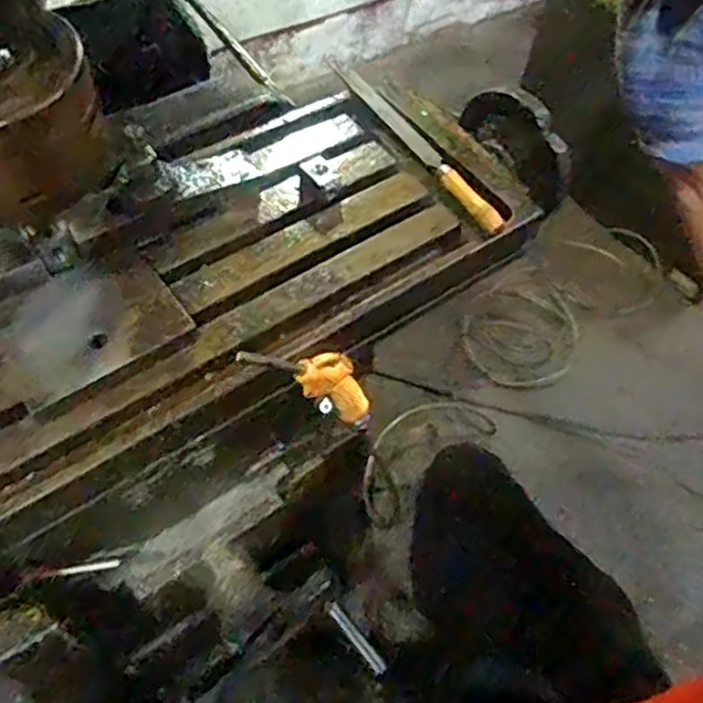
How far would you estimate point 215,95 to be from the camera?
0.656 meters

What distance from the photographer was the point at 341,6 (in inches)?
78.64

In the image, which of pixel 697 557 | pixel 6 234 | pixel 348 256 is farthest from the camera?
pixel 697 557

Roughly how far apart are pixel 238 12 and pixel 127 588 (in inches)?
64.07

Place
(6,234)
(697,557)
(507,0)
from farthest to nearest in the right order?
(507,0) > (697,557) > (6,234)

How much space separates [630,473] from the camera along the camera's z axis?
4.862 ft

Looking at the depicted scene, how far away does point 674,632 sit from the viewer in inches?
51.29

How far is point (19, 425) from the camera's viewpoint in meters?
0.461

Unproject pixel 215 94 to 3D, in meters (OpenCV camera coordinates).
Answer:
(-0.131, -0.248, 0.657)

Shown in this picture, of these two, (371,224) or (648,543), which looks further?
(648,543)

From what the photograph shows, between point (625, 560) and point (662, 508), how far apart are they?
14.7 centimetres

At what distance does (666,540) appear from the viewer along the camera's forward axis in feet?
4.614

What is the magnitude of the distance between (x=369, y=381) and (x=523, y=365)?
387 millimetres

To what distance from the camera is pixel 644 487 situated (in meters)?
1.468

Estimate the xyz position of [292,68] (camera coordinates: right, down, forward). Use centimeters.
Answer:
(-17.3, -83.4, 200.3)

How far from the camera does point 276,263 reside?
0.572 meters

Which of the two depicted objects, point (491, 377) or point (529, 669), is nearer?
point (529, 669)

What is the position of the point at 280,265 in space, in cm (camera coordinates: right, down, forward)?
(-5.9, -7.2, 57.2)

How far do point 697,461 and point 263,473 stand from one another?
120.6cm

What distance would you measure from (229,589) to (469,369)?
1.031 meters

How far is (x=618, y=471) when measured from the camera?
1.484 meters

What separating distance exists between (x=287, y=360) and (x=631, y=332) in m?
1.426

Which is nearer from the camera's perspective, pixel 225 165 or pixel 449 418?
pixel 225 165
